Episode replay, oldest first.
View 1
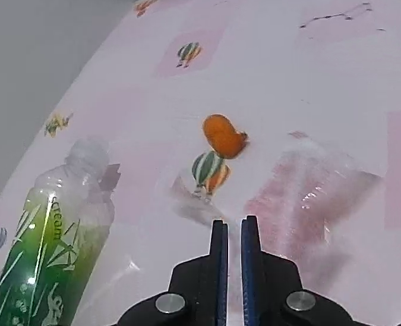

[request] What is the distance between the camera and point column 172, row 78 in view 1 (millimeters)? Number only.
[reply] 441
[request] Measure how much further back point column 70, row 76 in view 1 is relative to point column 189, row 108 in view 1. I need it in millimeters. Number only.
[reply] 255
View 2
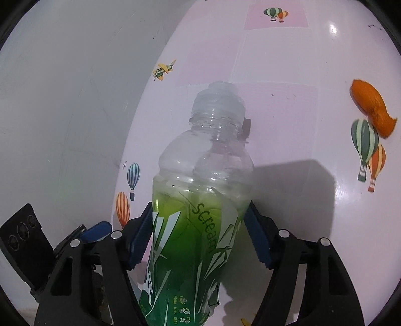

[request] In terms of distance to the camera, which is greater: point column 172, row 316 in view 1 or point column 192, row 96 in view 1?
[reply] point column 192, row 96 in view 1
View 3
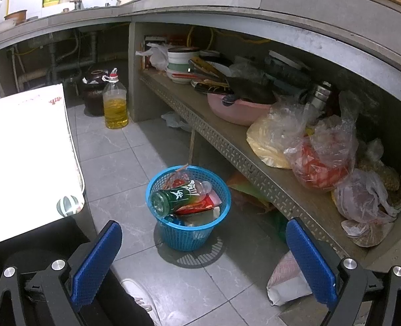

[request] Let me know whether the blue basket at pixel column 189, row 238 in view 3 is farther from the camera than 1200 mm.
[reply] No.
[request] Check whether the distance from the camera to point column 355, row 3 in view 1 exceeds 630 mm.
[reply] No.
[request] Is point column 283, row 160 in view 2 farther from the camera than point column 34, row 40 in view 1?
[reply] No.
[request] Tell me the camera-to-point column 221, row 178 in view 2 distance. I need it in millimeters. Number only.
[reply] 91
